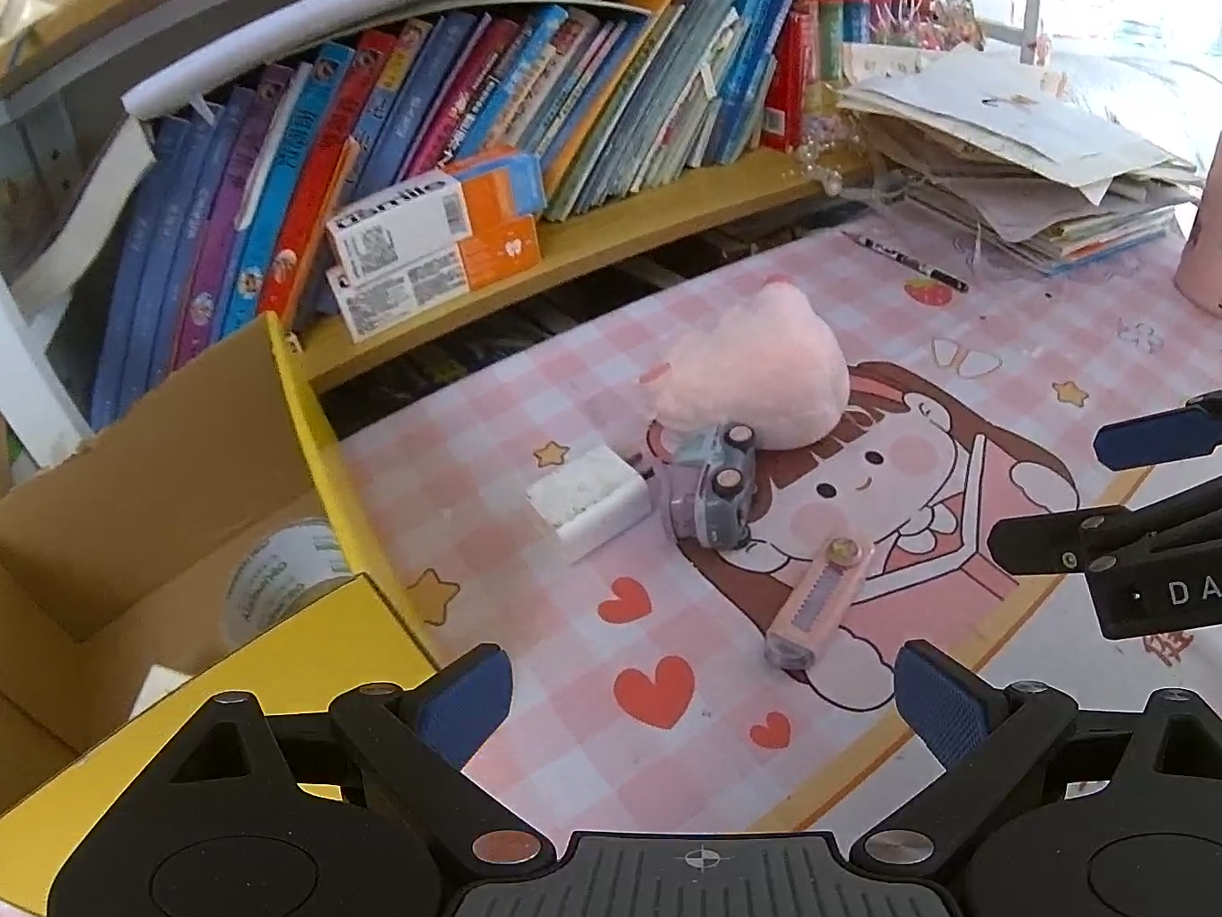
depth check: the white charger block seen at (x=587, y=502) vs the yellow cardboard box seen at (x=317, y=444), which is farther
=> the white charger block
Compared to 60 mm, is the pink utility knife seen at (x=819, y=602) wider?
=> nope
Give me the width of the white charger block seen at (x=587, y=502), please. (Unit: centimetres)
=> 5 cm
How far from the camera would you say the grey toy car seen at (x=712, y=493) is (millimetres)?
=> 294 mm
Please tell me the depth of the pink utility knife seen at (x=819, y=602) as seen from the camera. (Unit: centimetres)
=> 28 cm
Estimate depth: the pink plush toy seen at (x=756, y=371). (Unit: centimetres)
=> 32 cm
